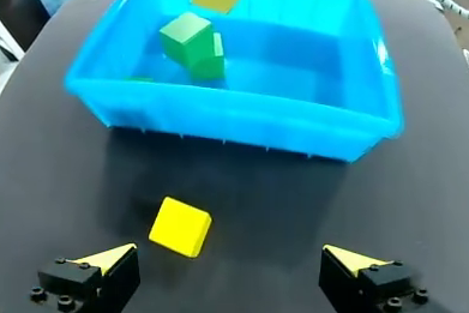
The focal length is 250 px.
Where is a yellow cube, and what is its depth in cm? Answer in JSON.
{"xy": [181, 224], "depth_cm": 15.3}
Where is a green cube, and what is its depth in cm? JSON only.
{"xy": [188, 35], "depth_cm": 16.3}
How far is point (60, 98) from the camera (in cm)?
22.7
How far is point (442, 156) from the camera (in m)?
0.199
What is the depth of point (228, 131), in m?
0.180
